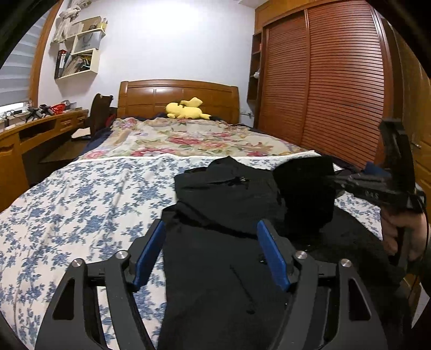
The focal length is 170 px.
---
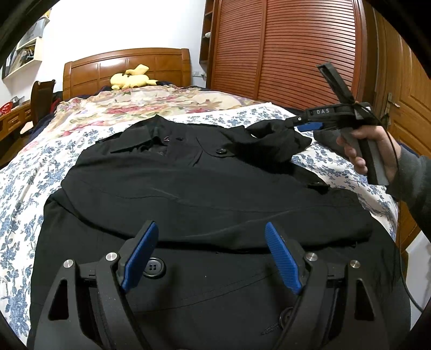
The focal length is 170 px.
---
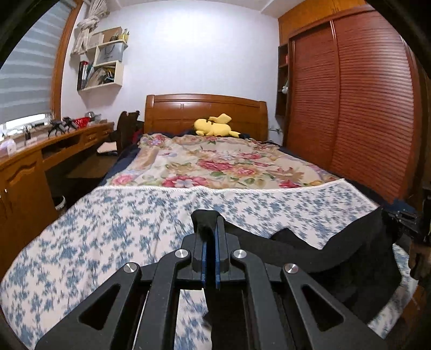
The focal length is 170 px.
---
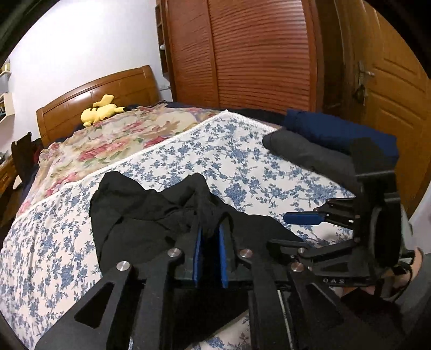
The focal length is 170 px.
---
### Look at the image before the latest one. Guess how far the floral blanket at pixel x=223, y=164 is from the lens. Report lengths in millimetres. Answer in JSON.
{"estimate_mm": 1053}

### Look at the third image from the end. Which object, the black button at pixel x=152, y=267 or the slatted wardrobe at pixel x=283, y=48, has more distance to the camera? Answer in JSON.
{"estimate": "slatted wardrobe"}

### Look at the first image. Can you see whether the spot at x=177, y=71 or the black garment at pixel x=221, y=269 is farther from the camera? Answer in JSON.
{"estimate": "spot at x=177, y=71"}

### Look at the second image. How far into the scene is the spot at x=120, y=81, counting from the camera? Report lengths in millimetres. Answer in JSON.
{"estimate_mm": 1127}

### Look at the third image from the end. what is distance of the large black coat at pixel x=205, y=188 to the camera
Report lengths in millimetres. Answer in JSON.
{"estimate_mm": 224}

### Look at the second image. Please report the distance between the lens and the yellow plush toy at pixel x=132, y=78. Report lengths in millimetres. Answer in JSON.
{"estimate_mm": 1176}

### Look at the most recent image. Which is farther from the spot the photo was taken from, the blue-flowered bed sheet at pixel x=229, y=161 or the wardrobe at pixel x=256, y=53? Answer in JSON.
{"estimate": "wardrobe"}

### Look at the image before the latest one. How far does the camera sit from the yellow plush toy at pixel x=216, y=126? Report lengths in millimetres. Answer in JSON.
{"estimate_mm": 1589}

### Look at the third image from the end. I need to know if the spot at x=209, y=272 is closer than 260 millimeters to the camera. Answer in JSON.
{"estimate": true}

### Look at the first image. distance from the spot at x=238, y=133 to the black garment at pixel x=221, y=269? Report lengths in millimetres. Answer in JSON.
{"estimate_mm": 1276}

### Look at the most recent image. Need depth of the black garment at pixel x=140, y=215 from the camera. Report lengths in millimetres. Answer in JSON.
{"estimate_mm": 214}

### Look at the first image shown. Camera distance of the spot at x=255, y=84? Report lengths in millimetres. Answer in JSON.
{"estimate_mm": 1743}

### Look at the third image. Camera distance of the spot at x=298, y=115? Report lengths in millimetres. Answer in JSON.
{"estimate_mm": 1381}

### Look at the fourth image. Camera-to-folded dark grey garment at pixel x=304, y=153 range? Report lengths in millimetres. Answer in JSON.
{"estimate_mm": 361}

